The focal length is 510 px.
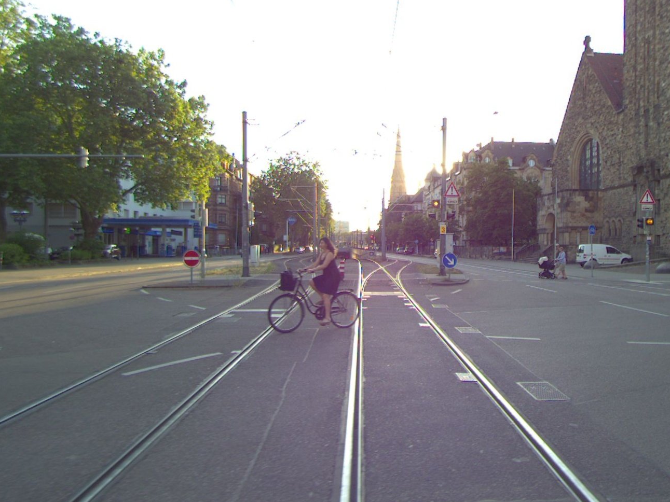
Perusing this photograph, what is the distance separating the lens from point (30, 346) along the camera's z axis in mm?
8301

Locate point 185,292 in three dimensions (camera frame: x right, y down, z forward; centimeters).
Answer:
(-464, 124, 1670)

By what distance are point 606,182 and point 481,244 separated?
20452mm

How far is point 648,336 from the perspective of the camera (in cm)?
807

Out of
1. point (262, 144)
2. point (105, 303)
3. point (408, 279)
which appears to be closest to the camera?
point (105, 303)

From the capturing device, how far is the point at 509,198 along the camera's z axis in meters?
61.2

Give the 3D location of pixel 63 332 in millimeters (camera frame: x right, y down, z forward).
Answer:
(-4647, 1342, 9453)

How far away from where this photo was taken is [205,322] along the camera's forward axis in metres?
10.3

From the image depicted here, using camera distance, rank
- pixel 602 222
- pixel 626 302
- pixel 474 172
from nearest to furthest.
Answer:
1. pixel 626 302
2. pixel 602 222
3. pixel 474 172

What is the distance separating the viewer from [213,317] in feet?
35.6

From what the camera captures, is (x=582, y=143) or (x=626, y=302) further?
(x=582, y=143)

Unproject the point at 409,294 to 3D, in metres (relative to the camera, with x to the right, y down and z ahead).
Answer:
(2.20, 1.24, 14.87)

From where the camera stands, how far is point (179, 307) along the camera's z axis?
1256 centimetres

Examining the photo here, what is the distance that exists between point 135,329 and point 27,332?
5.94ft

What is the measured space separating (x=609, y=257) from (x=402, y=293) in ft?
100

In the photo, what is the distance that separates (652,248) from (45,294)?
3985 centimetres

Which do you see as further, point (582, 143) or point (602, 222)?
point (582, 143)

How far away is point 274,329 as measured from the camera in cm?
924

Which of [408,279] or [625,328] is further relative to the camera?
[408,279]

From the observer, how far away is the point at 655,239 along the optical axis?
3765cm

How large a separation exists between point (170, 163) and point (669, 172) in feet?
145

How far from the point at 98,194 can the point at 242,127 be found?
32782 millimetres

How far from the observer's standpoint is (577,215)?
46133 mm
